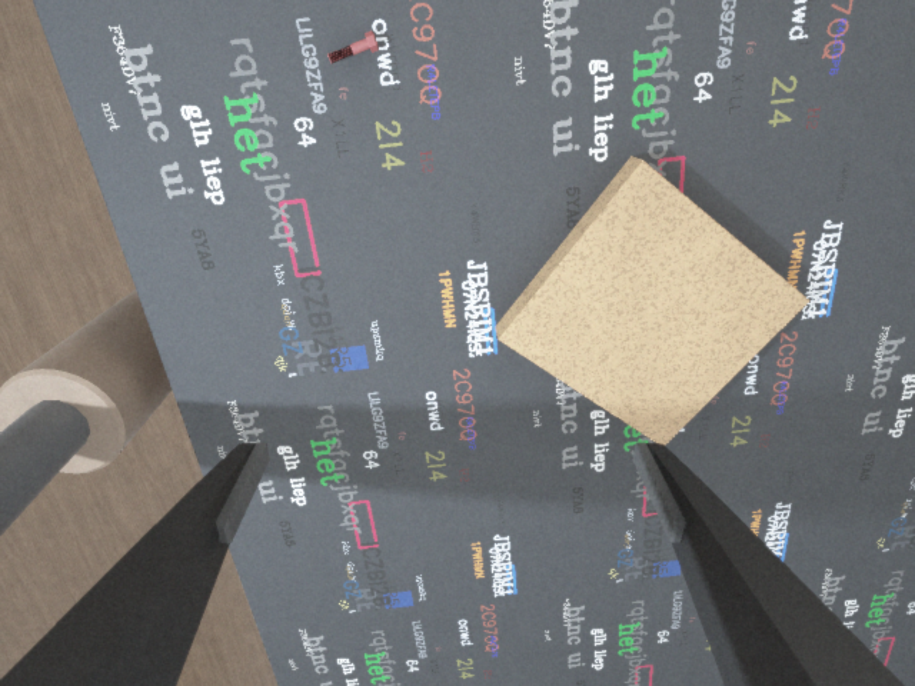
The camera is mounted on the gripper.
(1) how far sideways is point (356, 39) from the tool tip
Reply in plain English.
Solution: 5.7 cm to the left, approximately.
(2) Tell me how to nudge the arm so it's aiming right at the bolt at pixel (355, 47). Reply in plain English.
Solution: The move is 5.7 cm to the left and 7.3 cm up.
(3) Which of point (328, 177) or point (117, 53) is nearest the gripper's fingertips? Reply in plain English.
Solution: Point (328, 177) is nearest.
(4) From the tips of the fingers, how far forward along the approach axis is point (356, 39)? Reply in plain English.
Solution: Point (356, 39): 29.7 cm.
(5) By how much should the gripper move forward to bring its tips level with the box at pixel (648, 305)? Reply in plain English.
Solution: The box at pixel (648, 305) is 27.7 cm ahead.
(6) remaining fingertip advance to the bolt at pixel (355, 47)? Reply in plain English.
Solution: Something like 29.0 cm.
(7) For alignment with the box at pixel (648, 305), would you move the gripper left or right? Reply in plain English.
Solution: Right, I think.
